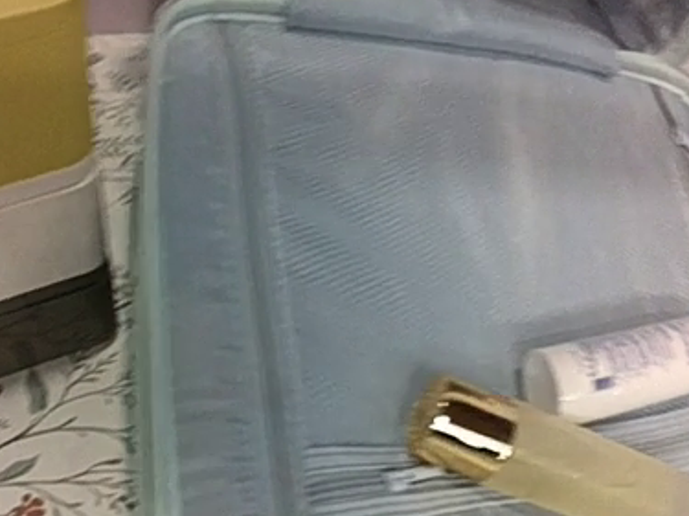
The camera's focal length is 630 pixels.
Point (318, 318) from the bottle seen at (566, 472), distance in centimetres?
Answer:
Somewhere around 13.6 cm.
Now find how far point (561, 447) is from point (322, 425). (in centimetres)
Answer:
Approximately 11.3 cm.
Which lies at the greater depth: point (236, 485) or the bottle seen at (566, 472)?
Answer:
It's the bottle seen at (566, 472).
the depth at point (651, 107) in centimetres?
Answer:
The depth is 43.3 cm.
